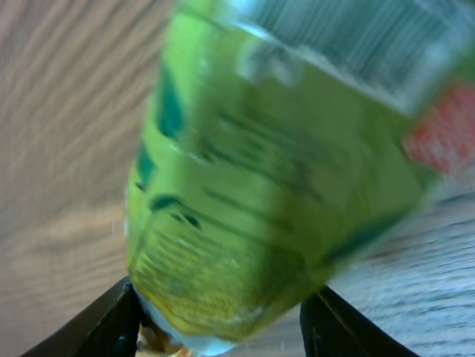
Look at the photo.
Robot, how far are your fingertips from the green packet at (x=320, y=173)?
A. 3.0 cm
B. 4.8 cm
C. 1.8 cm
B. 4.8 cm
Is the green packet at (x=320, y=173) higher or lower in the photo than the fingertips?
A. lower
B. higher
B. higher
